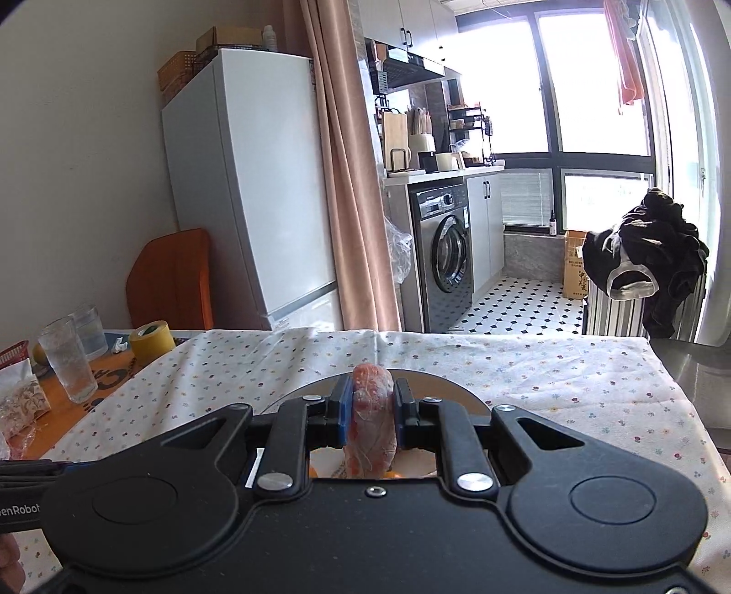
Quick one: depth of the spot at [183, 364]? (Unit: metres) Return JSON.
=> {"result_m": 0.44}
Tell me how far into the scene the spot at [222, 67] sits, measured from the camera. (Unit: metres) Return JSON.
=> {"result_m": 0.75}
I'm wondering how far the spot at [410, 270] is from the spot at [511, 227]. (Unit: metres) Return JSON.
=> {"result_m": 1.41}
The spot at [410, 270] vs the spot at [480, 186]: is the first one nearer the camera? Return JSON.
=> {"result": true}
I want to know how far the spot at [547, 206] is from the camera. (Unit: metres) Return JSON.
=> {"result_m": 2.38}
